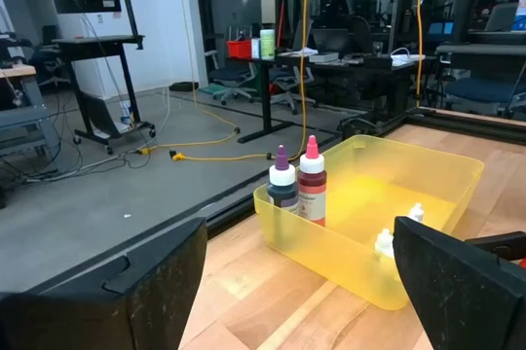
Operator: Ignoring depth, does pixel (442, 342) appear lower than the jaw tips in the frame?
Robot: Yes.
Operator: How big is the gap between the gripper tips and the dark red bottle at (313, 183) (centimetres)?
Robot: 25.2
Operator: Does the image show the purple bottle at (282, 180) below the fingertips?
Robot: No.
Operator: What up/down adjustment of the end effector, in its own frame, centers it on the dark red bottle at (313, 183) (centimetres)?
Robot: 7.2 down
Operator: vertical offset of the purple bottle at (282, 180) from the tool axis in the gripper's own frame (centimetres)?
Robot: 6.1 down
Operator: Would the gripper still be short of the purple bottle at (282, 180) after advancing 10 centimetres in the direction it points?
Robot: Yes.
